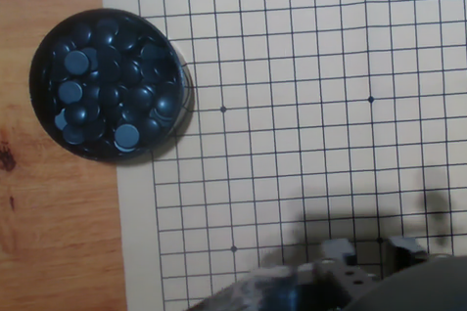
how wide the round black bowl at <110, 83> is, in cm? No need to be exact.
Looks like 13 centimetres.
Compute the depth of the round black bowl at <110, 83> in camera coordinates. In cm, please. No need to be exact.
The camera is 39 centimetres from the round black bowl at <110, 83>.
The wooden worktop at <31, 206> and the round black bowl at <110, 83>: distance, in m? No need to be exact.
Just about 0.15 metres.
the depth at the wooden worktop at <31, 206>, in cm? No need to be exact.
Close to 43 centimetres.
